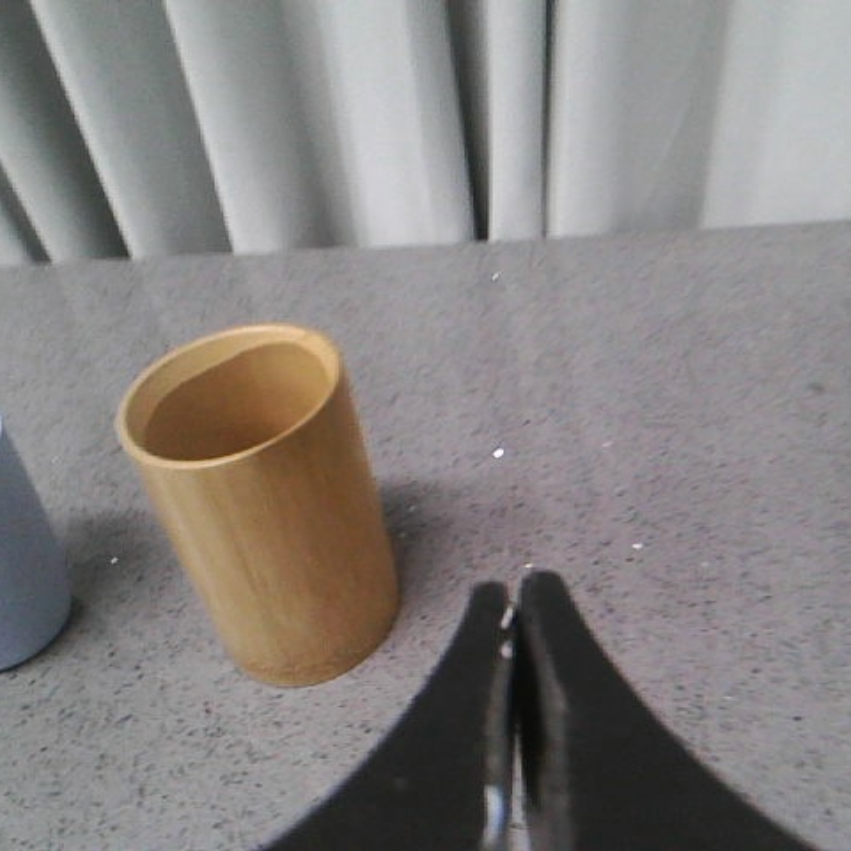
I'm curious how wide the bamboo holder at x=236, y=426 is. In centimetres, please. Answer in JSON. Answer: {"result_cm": 7.6}
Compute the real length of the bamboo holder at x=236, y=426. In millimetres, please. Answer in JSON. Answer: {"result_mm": 147}
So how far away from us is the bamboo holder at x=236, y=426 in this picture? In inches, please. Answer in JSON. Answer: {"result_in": 14.3}
